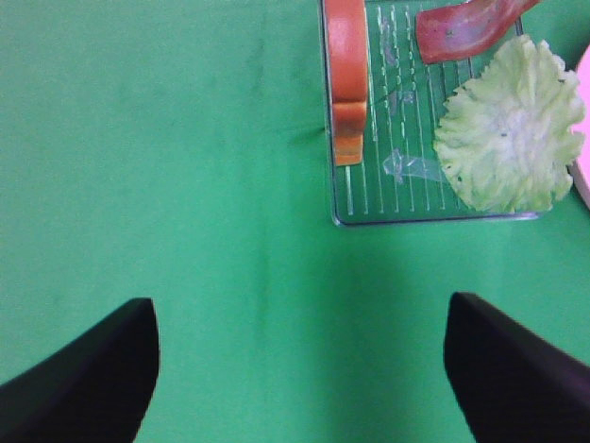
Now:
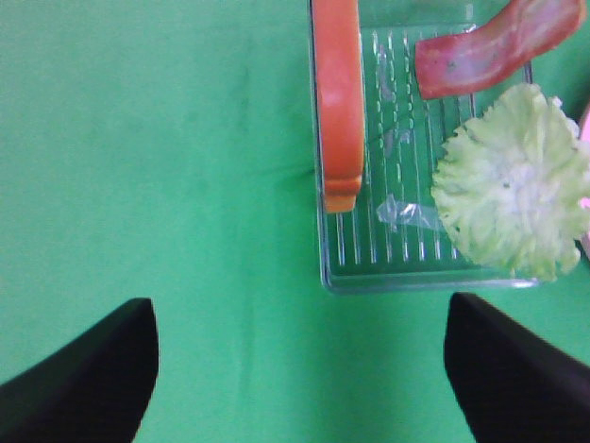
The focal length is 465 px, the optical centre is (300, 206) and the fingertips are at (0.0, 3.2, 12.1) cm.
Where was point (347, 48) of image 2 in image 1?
out of view
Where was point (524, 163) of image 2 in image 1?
[518, 110]
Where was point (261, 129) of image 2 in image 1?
[274, 93]
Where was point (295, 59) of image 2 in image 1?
[305, 30]
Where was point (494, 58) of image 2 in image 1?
[488, 23]
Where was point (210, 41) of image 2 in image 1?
[228, 17]
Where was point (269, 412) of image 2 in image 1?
[283, 351]
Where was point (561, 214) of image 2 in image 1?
[553, 146]
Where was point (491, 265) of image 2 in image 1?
[492, 210]
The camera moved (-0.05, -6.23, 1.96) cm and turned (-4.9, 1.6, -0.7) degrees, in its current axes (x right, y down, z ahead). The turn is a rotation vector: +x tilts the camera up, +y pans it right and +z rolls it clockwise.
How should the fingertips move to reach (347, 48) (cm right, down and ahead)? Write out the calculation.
Same point in image 1: out of view, so can't triangulate
Depth by eye: about 20.4 cm
Right of the camera = (x - centre x) * depth / focal length = (347 - 300) * 20.4 / 465 = 2.1 cm
Down from the camera = (y - centre y) * depth / focal length = (48 - 206) * 20.4 / 465 = -6.9 cm
From the fingertips = (right, down, depth) - fingertips = (2.1, -6.9, 20.4) - (0.0, 3.2, 12.1) = (2.1, -10.1, 8.3) cm
Would the fingertips close on that exact spot? no
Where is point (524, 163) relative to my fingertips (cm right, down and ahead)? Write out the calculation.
Same point in image 1: (518, 110)
Lens distortion: small
Corrected for the turn = (518, 110) rotated by (4.9, -1.6, 0.7) degrees = (508, 72)
Shift in y = 72 - 163 = -91 px
Pixels from centre = 72 - 206 = -134 px
Depth = (focal length * move down - pixels from centre * move ahead) / shift = (465 * (-6.23) - (-134) * 1.96) / (-91) = (-2896.95 - (-262.64)) / (-91) = -2634.31 / (-91) = 28.9 cm
Right of the camera = (x - centre x) * depth / focal length = (524 - 300) * 28.9 / 465 = 13.9 cm
Down from the camera = (y - centre y) * depth / focal length = (163 - 206) * 28.9 / 465 = -2.7 cm
From the fingertips = (right, down, depth) - fingertips = (13.9, -2.7, 28.9) - (0.0, 3.2, 12.1) = (13.9, -5.9, 16.8) cm
Would the fingertips close on that exact spot? no
